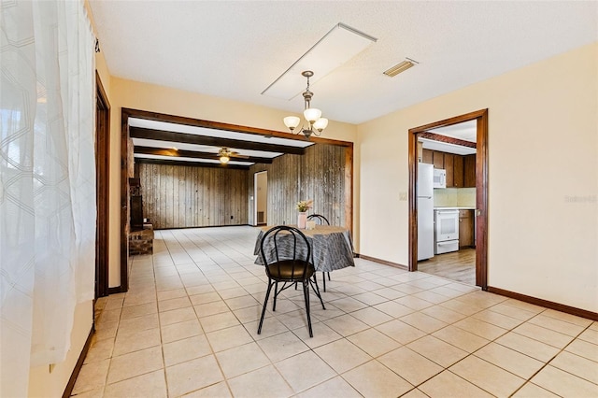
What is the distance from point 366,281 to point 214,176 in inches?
311

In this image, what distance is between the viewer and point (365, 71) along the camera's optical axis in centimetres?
297

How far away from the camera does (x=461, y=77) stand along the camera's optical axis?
3.12m

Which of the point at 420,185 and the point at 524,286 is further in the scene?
the point at 420,185

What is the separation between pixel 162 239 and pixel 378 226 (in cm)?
563

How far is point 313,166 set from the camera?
21.3 ft

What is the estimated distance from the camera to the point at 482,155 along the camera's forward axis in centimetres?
321

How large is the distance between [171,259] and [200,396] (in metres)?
3.79

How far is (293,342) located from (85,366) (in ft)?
4.50

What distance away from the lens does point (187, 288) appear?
3291mm

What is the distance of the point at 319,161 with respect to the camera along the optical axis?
6.25 m

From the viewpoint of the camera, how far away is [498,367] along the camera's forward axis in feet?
5.75

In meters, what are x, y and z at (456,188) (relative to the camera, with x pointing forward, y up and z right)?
(6.67, 0.26, 3.87)

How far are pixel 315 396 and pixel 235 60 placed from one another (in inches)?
114

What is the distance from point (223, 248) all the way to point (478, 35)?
5.42 m

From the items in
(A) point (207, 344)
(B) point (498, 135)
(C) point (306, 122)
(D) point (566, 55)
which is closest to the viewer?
(A) point (207, 344)

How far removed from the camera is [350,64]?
283cm

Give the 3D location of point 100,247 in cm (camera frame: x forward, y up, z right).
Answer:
(296, -52, -216)

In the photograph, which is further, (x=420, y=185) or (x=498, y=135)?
(x=420, y=185)

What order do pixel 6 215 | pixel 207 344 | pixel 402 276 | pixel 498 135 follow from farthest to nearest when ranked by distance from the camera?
pixel 402 276
pixel 498 135
pixel 207 344
pixel 6 215

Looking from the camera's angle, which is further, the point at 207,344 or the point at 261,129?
the point at 261,129

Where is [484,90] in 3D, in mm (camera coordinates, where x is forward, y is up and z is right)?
(3211, 1289, 2197)

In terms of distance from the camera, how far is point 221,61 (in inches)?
110
